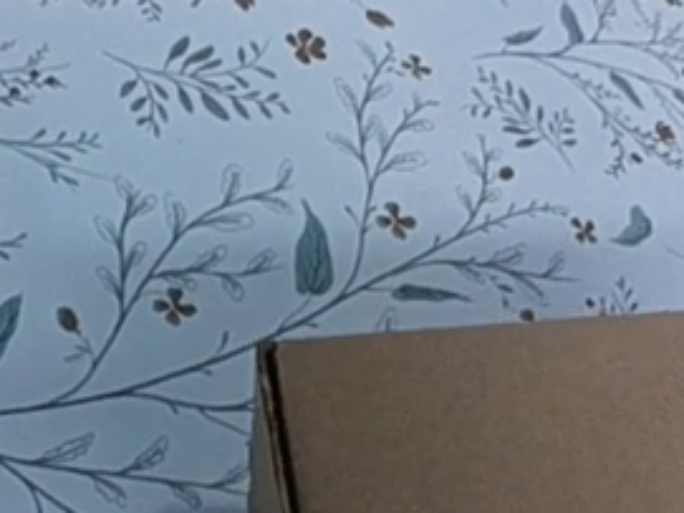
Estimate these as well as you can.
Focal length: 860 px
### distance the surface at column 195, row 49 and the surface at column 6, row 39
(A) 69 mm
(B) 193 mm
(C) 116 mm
A

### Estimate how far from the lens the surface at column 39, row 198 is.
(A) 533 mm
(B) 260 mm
B

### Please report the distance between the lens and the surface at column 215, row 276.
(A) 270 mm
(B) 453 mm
A

